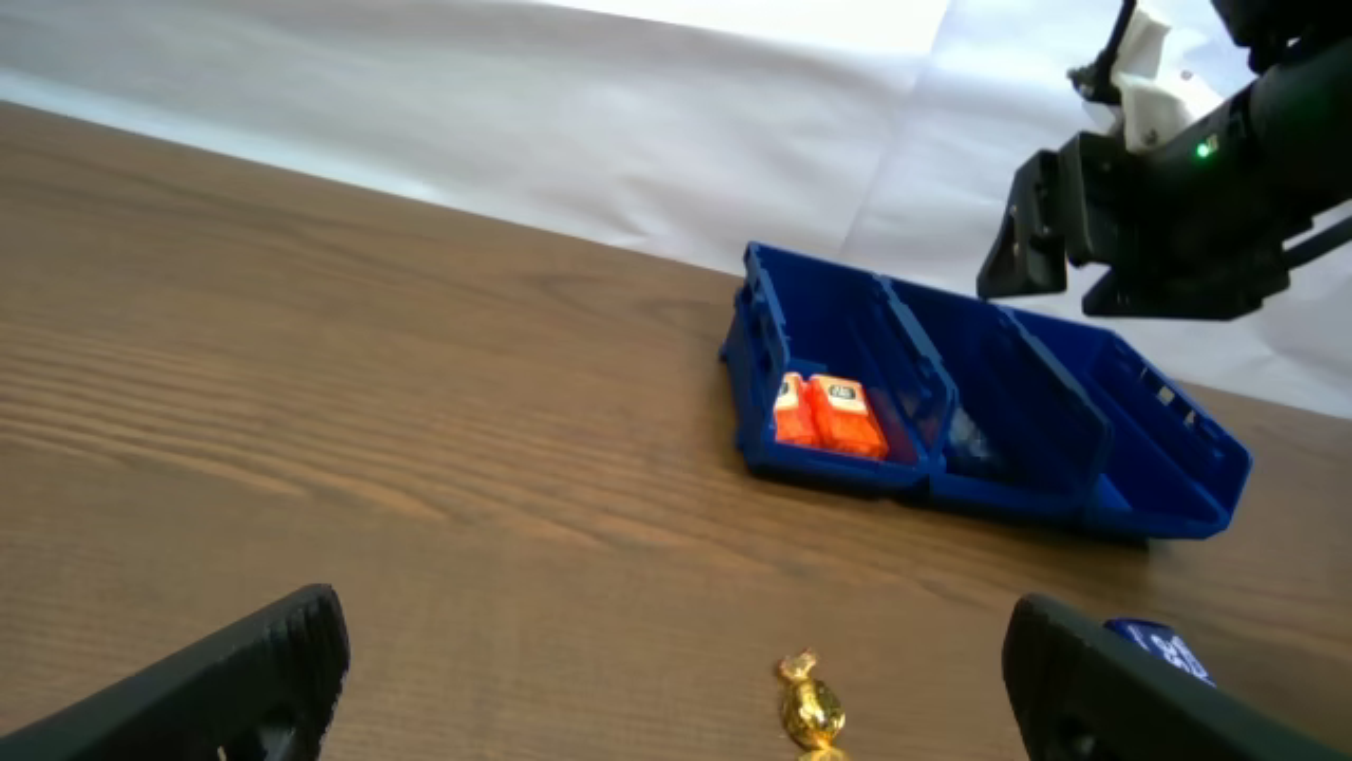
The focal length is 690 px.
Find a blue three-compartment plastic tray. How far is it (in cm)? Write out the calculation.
Position in the image: (1152, 451)
Endpoints: (724, 350), (1244, 480)
Span in the image = sqrt((1244 - 724)^2 + (480 - 350)^2) = 536 px
Real span: about 32.0 cm
Depth = focal length * real span / span in the image = 690 * 32.0 / 536 = 41.2 cm
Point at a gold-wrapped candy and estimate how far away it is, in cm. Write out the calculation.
Position in the image: (810, 709)
Endpoints: (783, 708), (840, 703)
Span in the image = sqrt((840 - 783)^2 + (708 - 703)^2) = 57 px
Real span: about 2.3 cm
Depth = focal length * real span / span in the image = 690 * 2.3 / 57 = 27.8 cm
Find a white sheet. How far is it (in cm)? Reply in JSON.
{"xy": [668, 127], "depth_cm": 55.6}
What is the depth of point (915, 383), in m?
0.397
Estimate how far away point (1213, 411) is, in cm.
65.5
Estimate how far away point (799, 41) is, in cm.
51.4
